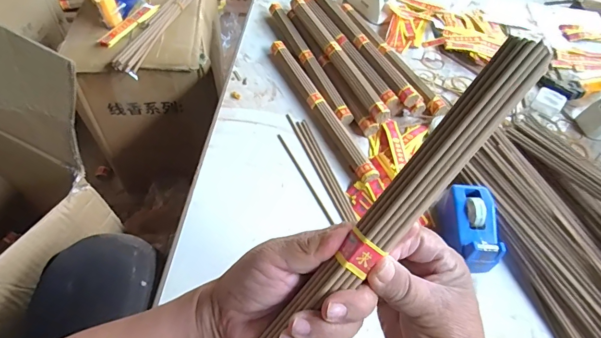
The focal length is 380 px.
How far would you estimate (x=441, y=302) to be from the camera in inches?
8.85

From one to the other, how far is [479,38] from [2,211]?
996 mm

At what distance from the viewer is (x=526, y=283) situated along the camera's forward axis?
17.89 inches

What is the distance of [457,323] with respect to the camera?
8.74 inches

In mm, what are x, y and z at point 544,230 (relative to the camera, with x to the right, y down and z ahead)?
(304, 76, 471)

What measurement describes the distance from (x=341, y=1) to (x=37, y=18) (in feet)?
2.282

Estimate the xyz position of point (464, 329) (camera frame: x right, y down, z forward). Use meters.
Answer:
(0.098, 0.095, 0.224)

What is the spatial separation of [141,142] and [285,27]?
402mm

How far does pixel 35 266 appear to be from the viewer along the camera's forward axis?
0.469 meters

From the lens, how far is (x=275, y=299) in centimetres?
22.7

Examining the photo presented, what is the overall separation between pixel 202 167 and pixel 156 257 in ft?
0.428

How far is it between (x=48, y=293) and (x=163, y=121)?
46.9 cm

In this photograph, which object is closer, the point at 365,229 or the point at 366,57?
the point at 365,229

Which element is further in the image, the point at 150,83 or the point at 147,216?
the point at 147,216

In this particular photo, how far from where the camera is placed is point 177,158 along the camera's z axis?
0.861 meters

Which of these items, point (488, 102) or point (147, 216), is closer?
point (488, 102)

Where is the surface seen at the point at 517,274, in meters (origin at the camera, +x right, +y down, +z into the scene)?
(0.265, 0.129, 0.460)

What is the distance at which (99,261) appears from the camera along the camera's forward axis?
0.398 meters

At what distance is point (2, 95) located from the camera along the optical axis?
1.636 feet

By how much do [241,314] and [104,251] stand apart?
24.8 cm

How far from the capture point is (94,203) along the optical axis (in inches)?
20.88

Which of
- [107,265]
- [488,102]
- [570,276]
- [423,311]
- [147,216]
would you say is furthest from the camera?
[147,216]

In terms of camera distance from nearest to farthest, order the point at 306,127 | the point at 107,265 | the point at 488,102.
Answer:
the point at 488,102
the point at 107,265
the point at 306,127
